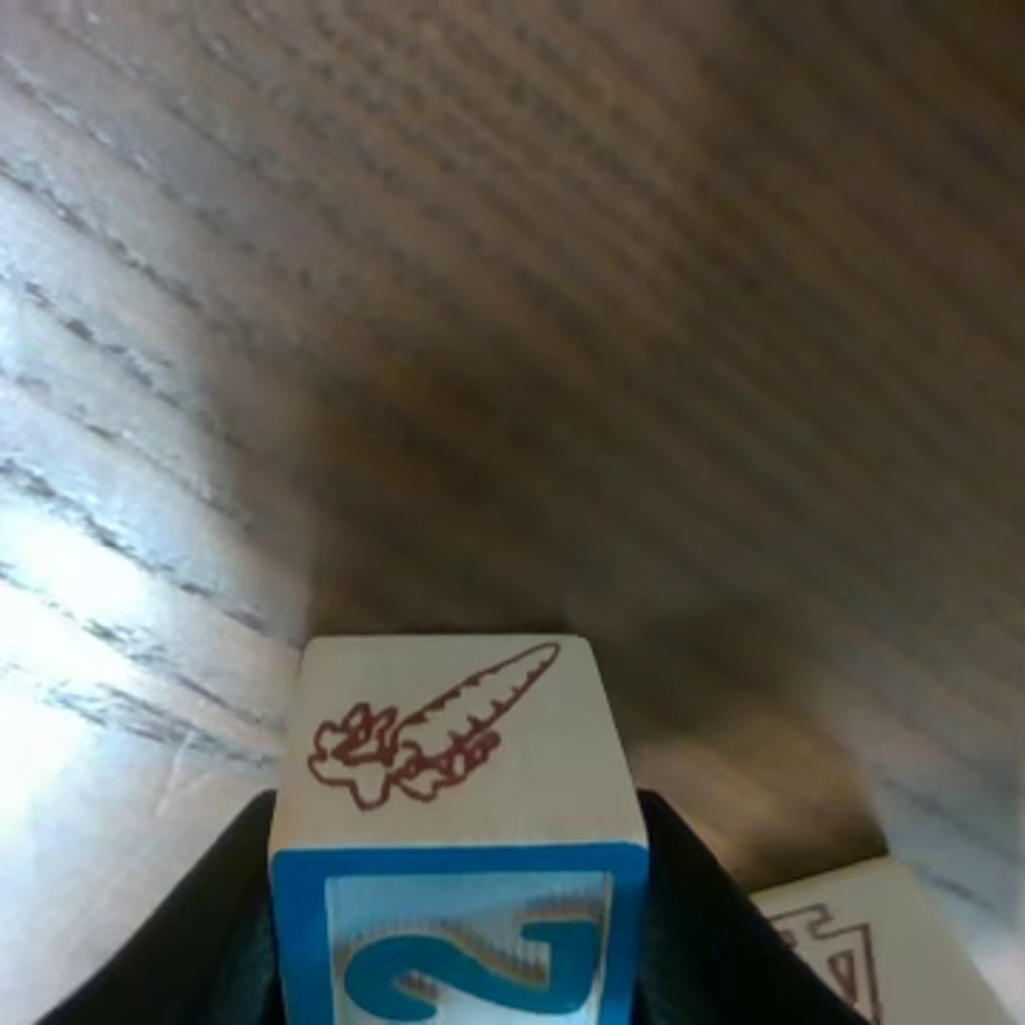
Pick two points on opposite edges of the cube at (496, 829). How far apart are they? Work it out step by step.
True size ≈ 2.9 cm
Edge pixels: (271, 829), (644, 829)
Size in pixels = 644 − 271 = 373 px
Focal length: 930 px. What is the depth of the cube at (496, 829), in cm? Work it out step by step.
Distance = focal length × true size / size in pixels = 930 × 2.9 / 373 = 7.2 cm
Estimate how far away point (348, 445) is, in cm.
8.7
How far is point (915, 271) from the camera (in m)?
0.084
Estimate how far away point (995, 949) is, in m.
0.127
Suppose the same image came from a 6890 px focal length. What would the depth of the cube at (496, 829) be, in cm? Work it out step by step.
Distance = focal length × true size / size in pixels = 6890 × 2.9 / 373 = 53.6 cm
